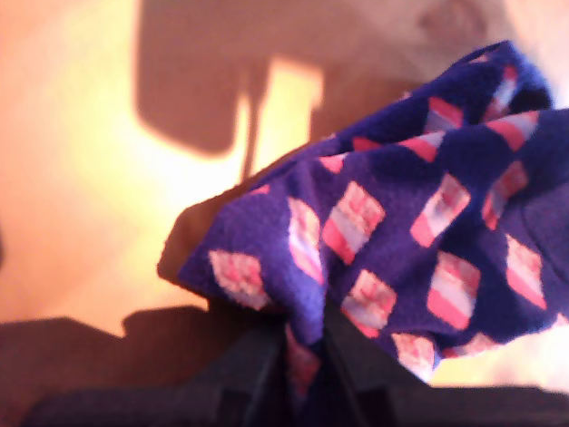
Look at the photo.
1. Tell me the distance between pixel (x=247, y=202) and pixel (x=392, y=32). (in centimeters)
9.2 centimetres or so.
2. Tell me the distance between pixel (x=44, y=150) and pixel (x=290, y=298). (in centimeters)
7.3 centimetres or so.
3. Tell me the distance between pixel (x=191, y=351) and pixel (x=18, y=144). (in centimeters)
7.3 centimetres or so.
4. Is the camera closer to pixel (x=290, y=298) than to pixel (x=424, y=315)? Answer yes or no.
yes
